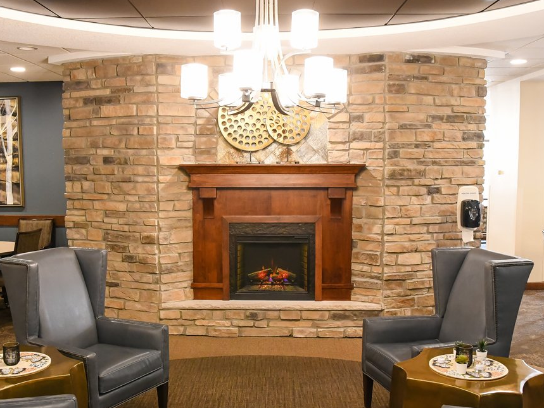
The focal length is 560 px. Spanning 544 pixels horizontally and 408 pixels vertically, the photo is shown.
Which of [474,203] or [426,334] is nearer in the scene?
[426,334]

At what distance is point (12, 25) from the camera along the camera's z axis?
3889 mm

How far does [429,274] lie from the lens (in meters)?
5.06

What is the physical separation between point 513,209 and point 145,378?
199 inches

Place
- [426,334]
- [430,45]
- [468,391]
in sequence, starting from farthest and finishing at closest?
1. [430,45]
2. [426,334]
3. [468,391]

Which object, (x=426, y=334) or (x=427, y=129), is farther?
(x=427, y=129)

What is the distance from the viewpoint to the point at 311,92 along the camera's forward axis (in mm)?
2584

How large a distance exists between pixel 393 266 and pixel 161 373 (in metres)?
2.47

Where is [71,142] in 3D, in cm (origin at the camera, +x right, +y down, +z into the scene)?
(-185, -56, 511)

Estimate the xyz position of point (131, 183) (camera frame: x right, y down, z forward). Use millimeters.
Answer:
(-1249, -182, 4924)

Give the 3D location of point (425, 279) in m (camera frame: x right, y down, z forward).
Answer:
(1.36, 0.67, 5.04)

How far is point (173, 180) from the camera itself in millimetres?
4918

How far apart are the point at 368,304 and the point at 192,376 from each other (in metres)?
1.78

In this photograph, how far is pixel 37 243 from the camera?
5.60 m

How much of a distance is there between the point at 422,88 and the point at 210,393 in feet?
10.2

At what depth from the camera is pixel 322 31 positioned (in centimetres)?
449

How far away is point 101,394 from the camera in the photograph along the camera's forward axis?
282cm

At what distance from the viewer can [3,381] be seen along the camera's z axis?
237 cm

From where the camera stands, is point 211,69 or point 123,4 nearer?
point 123,4

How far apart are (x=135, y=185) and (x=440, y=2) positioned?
2815 millimetres

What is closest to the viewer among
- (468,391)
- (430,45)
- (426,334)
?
(468,391)

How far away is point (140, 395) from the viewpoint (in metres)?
3.21

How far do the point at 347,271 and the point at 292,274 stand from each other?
51cm
